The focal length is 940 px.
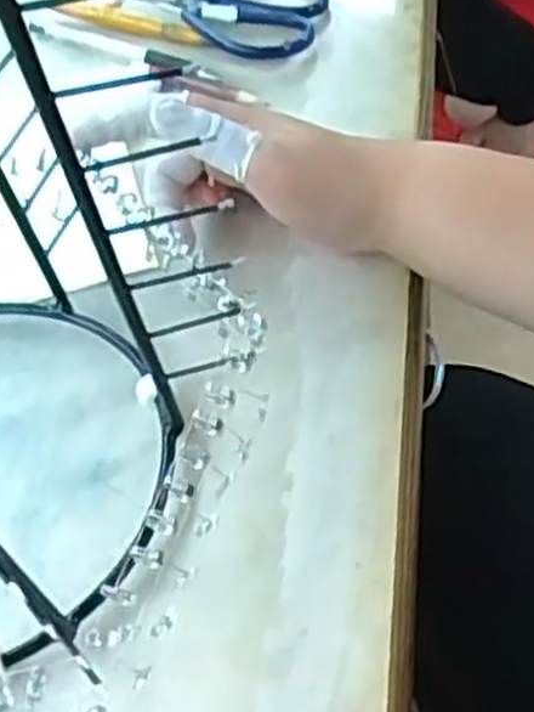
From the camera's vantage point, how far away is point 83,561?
369 millimetres

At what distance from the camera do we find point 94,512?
1.259ft

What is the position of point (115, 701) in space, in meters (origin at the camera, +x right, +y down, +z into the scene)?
(-0.052, 0.122, 0.334)

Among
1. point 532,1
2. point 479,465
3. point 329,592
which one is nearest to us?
point 329,592

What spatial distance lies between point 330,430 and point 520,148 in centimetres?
110.7

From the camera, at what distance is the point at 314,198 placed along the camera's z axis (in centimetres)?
38.7

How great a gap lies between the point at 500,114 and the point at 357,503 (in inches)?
42.49

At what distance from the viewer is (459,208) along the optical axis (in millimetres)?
386

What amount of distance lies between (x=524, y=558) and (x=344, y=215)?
1.455 feet

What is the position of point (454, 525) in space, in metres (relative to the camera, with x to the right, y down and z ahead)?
(0.153, 0.138, 0.747)

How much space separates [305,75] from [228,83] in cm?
4.4

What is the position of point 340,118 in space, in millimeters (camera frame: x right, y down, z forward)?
(41, -128, 512)

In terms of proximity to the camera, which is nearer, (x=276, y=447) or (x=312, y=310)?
(x=276, y=447)

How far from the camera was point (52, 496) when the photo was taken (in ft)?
1.28

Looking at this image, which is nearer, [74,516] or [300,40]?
[74,516]

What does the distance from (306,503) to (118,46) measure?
0.32 meters

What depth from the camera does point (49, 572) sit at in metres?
0.36

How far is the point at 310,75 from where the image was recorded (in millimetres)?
531

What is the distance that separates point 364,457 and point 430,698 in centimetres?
55.9

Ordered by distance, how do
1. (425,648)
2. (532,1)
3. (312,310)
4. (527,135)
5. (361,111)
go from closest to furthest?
(312,310)
(361,111)
(425,648)
(532,1)
(527,135)

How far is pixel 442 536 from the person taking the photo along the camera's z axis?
759 millimetres

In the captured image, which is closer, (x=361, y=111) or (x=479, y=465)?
(x=361, y=111)

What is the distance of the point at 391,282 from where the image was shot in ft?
1.42
